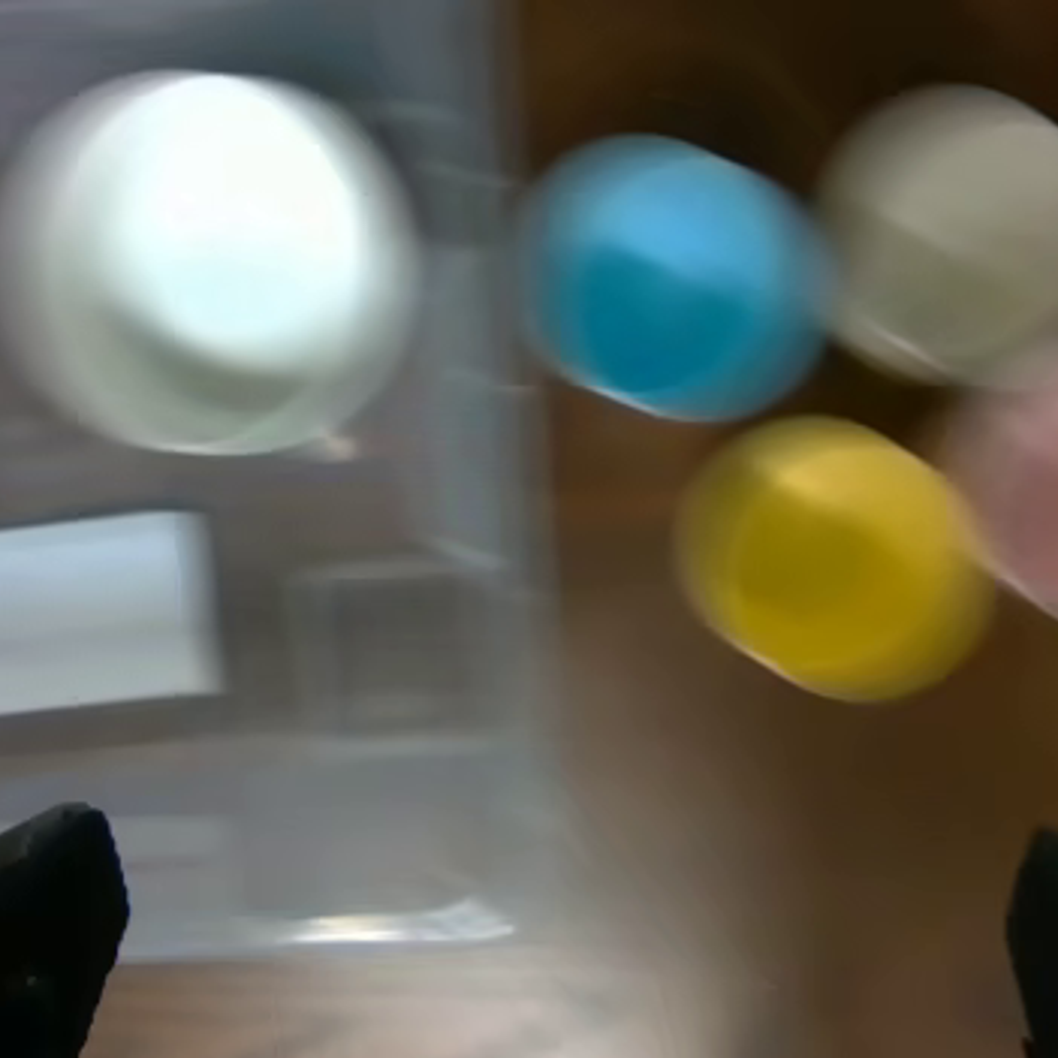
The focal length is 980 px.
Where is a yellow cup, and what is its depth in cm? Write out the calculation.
Location: (833, 577)
Edges: (766, 666), (908, 452)
Span in the image = sqrt((908 - 766)^2 + (666 - 452)^2) = 257 px
Physical span: about 7.5 cm
Distance from the camera = focal length * physical span / span in the image = 980 * 7.5 / 257 = 28.6 cm
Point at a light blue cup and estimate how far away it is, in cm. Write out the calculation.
Location: (676, 266)
Edges: (531, 251), (821, 308)
Span in the image = sqrt((821 - 531)^2 + (308 - 251)^2) = 296 px
Physical span: about 8.8 cm
Distance from the camera = focal length * physical span / span in the image = 980 * 8.8 / 296 = 29.1 cm
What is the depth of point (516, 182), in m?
0.36
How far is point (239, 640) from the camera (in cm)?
37.8
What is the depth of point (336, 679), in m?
0.38
